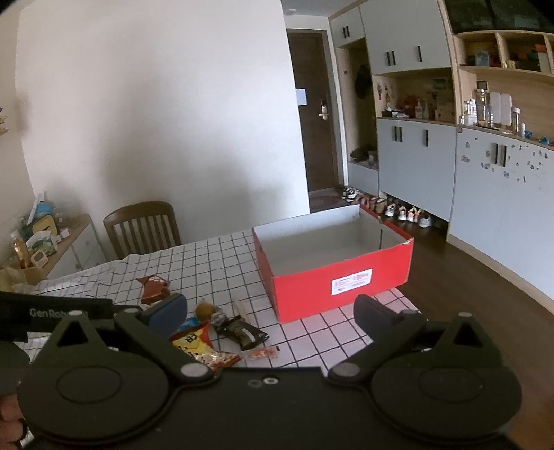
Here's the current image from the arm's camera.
(1) Depth order question: does the point at column 153, row 221 come after the point at column 347, row 51 going away from the camera? Reply YES or NO.
Solution: NO
(2) Range to the point at column 287, row 14? (in cm) Just the number.
Solution: 212
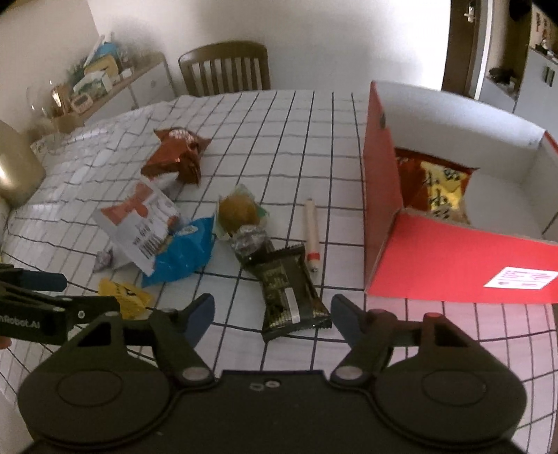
(3) Depth order question: does the point at column 333, row 26 come after the point at column 153, row 173 going away from the camera? Reply YES or NO.
Solution: YES
(4) Range to the point at column 347, row 199? (in cm) Just the number.
Solution: 28
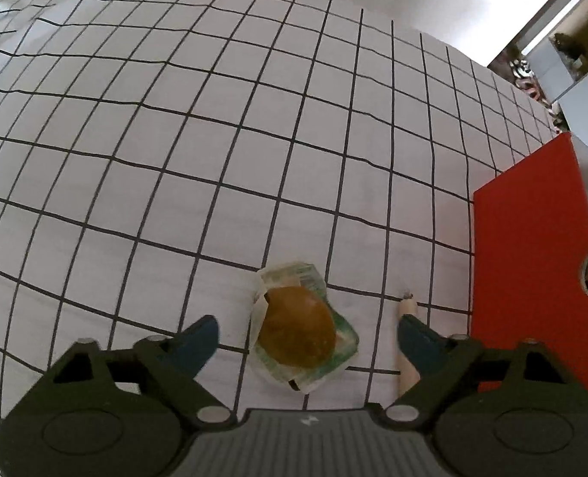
(5) Depth order question: does the point at column 138, row 176 come after the point at column 529, row 44 going away from the camera? Reply YES or NO.
Solution: NO
(6) Range to the point at column 345, row 393? (in cm) Just the number.
Solution: 17
